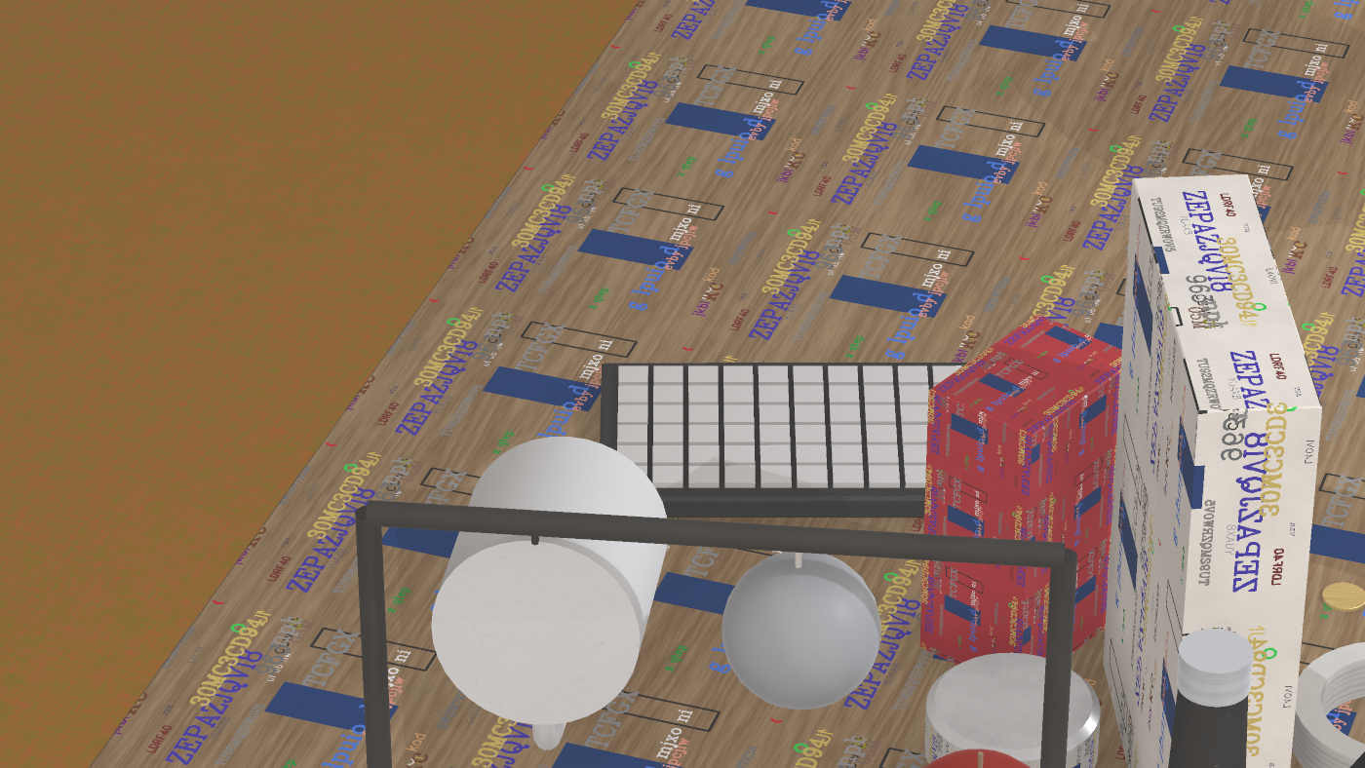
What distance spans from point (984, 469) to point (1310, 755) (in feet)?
0.696

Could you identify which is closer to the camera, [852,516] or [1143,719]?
[1143,719]

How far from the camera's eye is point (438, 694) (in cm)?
241.9

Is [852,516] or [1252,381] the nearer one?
[1252,381]

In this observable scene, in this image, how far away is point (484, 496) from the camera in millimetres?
2075

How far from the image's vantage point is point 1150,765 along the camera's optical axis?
7.524 ft

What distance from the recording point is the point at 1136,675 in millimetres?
2328

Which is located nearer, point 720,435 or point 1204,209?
point 1204,209

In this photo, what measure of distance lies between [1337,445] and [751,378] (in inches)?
12.51

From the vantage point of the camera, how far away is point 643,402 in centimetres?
260.5

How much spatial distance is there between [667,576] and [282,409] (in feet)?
4.308

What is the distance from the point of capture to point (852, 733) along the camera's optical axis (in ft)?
7.850

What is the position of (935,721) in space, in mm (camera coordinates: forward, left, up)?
(2348, -123, -164)

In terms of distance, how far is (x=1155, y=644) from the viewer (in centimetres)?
226.3

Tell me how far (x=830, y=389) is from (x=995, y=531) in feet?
0.854

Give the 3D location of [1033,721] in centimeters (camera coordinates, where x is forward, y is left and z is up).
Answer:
(234.4, -17.0, -16.4)

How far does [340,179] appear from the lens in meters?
4.061
